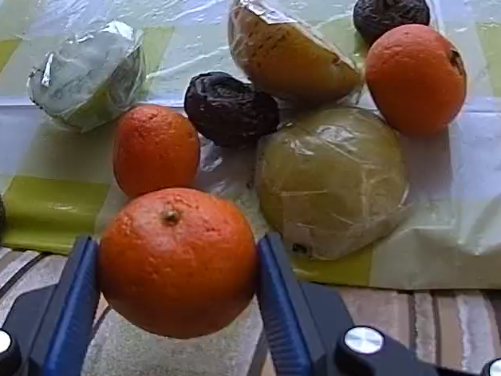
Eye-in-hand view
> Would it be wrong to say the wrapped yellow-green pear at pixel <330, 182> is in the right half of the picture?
No.
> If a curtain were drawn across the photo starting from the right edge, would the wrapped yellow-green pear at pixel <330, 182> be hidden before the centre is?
Yes.
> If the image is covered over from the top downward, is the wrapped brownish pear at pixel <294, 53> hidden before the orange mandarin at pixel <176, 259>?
Yes.
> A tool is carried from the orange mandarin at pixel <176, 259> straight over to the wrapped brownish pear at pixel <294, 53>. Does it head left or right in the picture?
Right.
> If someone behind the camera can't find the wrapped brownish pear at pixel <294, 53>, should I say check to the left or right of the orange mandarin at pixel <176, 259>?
Right.
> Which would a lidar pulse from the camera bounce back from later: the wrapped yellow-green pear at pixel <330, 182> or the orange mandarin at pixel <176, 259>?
The wrapped yellow-green pear.
